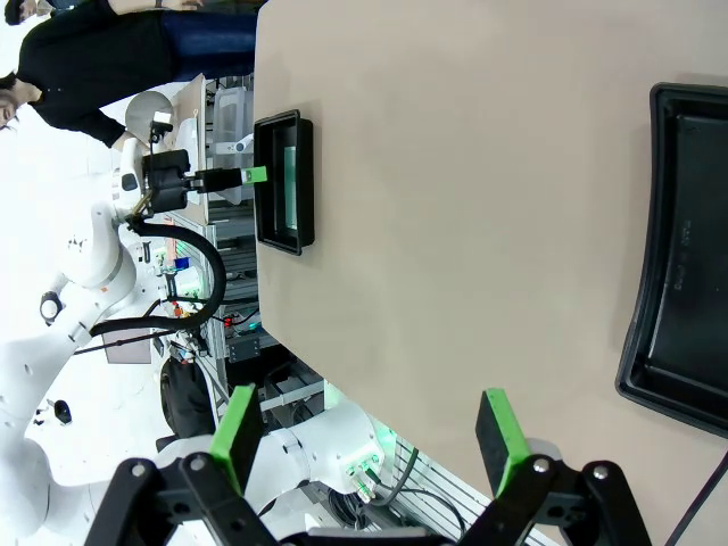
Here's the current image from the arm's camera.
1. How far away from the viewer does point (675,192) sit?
192 mm
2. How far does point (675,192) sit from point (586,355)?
133 mm
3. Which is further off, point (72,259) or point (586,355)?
point (72,259)
